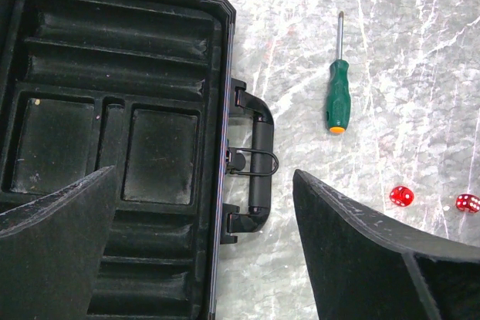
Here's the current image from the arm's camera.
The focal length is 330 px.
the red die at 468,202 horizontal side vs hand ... right
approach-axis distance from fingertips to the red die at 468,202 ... 10.8 cm
